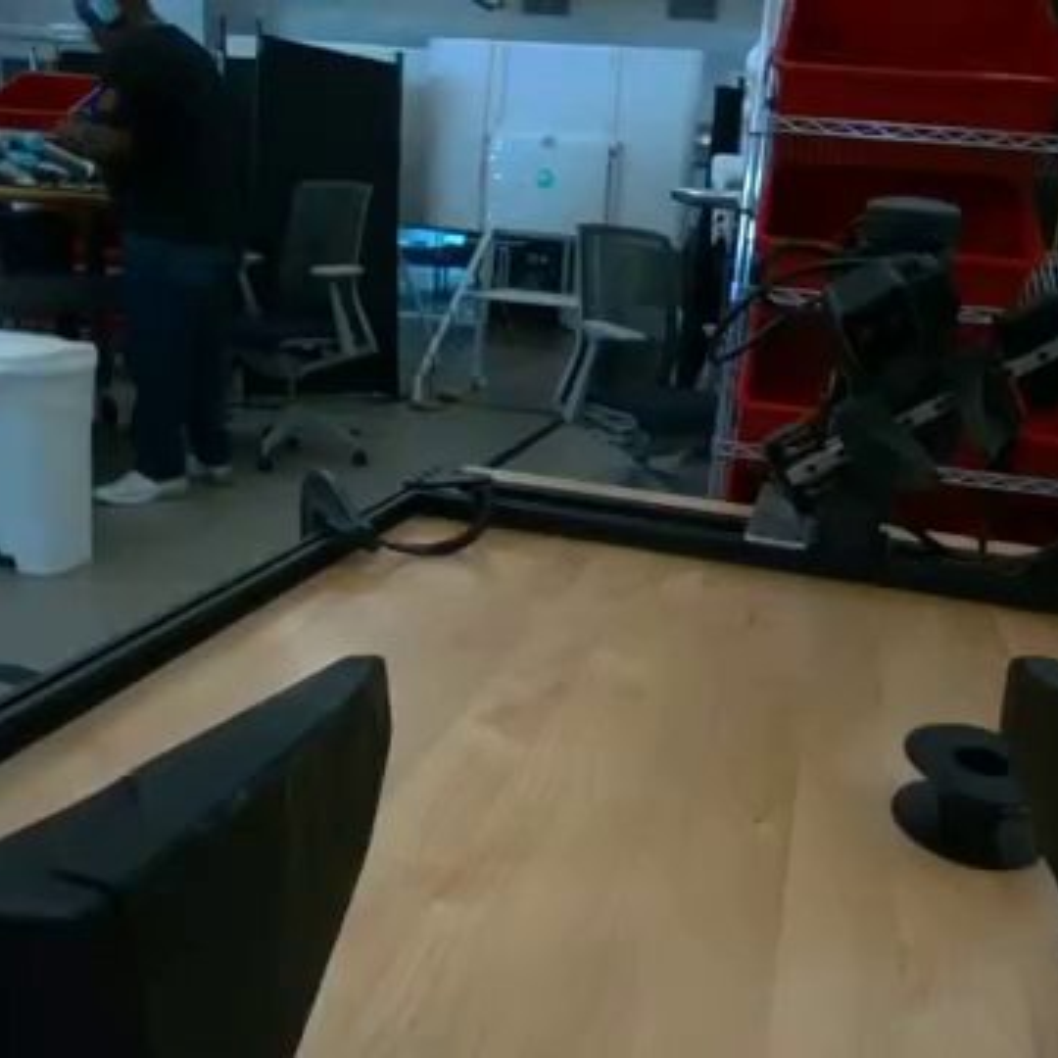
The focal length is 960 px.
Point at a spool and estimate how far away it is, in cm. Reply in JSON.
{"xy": [956, 809], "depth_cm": 41.4}
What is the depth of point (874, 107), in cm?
182.5
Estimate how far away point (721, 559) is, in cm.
77.5
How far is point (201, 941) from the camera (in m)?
0.068
